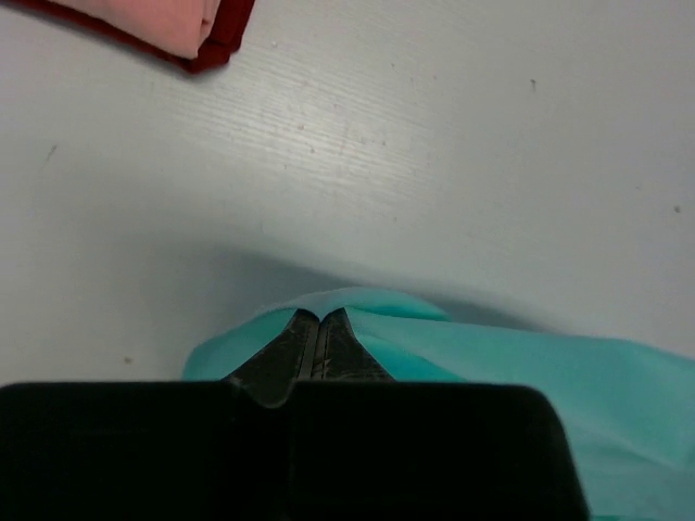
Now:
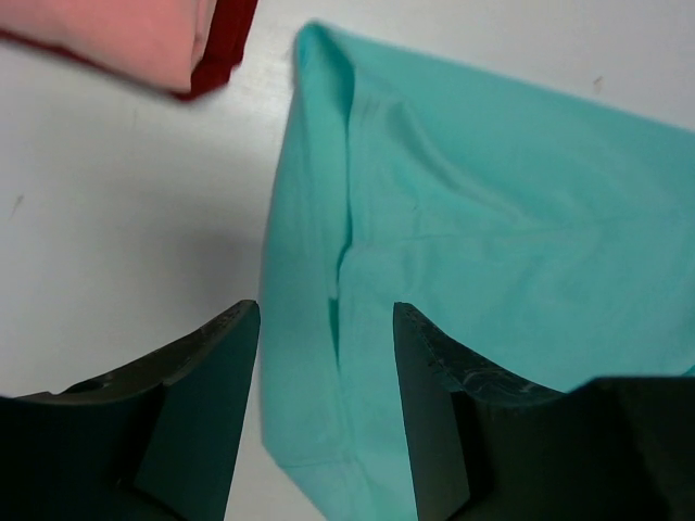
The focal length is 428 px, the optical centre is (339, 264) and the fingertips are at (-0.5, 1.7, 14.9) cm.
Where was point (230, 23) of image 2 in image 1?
[231, 16]
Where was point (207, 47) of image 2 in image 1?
[212, 31]
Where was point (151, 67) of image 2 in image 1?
[168, 38]
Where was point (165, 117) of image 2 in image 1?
[174, 87]
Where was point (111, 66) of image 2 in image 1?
[137, 35]
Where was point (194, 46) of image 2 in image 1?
[202, 26]
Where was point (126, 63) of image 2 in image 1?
[148, 33]
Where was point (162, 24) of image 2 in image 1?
[179, 4]
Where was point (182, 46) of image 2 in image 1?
[193, 20]
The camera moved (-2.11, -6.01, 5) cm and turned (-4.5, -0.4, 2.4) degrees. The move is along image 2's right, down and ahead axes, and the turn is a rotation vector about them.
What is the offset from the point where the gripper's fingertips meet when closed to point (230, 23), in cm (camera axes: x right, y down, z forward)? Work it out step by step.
Same point in image 1: (231, 16)
Lens distortion: small
With the camera's turn undone = (231, 16) rotated by (4.5, 0.4, -2.4) degrees = (217, -26)
Disparity in y = -26 - 23 = -49 px
Pixels from centre = -26 - 264 = -290 px
Depth = (focal length * move down - pixels from centre * move ahead) / disparity = (428 * (-6.01) - (-290) * 5) / (-49) = (-2572.28 - (-1450)) / (-49) = -1122.28 / (-49) = 22.9 cm
Right of the camera ~ -5.9 cm
Down from the camera ~ -13.1 cm
From the fingertips = (right, down, depth) - fingertips = (-5.9, -13.1, 22.9) - (-0.5, 1.7, 14.9) = (-5.4, -14.8, 8.0) cm
Between the fingers? no
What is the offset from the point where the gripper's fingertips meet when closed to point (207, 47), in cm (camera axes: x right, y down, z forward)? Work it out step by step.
Same point in image 1: (212, 31)
Lens distortion: small
With the camera's turn undone = (212, 31) rotated by (4.5, 0.4, -2.4) degrees = (199, -8)
Disparity in y = -8 - 47 = -55 px
Pixels from centre = -8 - 264 = -272 px
Depth = (focal length * move down - pixels from centre * move ahead) / disparity = (428 * (-6.01) - (-272) * 5) / (-55) = (-2572.28 - (-1360)) / (-55) = -1212.28 / (-55) = 22.0 cm
Right of the camera = (x - centre x) * depth / focal length = (207 - 339) * 22.0 / 428 = -6.8 cm
Down from the camera = (y - centre y) * depth / focal length = (47 - 264) * 22.0 / 428 = -11.2 cm
From the fingertips = (right, down, depth) - fingertips = (-6.8, -11.2, 22.0) - (-0.5, 1.7, 14.9) = (-6.3, -12.9, 7.1) cm
Between the fingers? no
